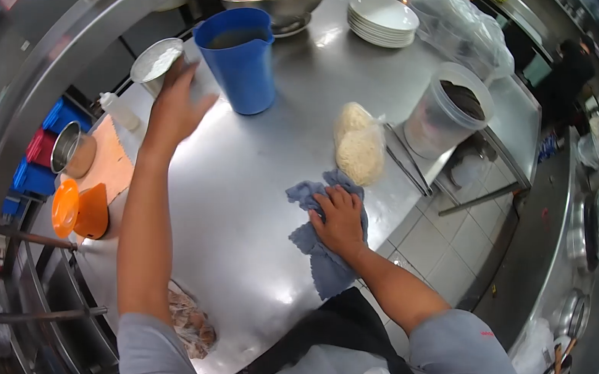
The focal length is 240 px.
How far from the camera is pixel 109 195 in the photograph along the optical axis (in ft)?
1.887

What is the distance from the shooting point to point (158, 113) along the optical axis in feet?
0.900

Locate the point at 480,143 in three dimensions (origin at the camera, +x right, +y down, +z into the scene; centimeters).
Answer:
(107.6, -26.4, 107.5)

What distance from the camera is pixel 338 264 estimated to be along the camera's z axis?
0.490 metres

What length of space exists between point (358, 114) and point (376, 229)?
274mm

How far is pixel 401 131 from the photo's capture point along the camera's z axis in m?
0.593

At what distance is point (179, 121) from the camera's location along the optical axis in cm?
28.0

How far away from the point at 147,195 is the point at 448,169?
1.499 m

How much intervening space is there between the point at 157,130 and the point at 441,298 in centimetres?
49.9

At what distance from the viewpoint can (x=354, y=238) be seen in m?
0.488

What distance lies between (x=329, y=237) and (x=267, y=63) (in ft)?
1.356

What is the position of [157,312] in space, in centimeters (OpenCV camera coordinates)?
(-19.7, 17.5, 24.9)

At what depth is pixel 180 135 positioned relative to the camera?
29.2cm

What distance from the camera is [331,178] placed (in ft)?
1.840

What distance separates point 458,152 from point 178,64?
1.453 metres

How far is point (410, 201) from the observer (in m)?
0.549

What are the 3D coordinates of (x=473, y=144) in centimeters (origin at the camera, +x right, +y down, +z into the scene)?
(101.7, -25.5, 108.5)

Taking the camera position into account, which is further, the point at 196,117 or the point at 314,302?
the point at 314,302

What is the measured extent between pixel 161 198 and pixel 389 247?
1.360 meters
